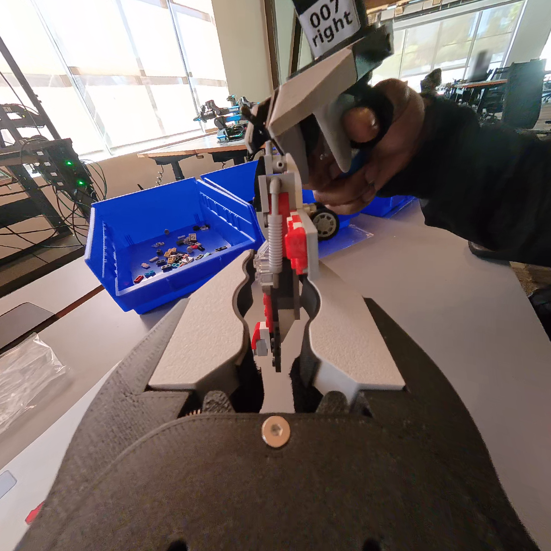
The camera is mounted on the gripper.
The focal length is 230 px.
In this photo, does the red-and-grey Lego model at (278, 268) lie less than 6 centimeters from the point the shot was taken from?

No

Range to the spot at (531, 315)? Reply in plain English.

Depth: 25.0 centimeters.

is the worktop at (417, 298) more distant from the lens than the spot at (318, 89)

Yes

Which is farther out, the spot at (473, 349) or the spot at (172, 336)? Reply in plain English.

The spot at (473, 349) sits farther back.

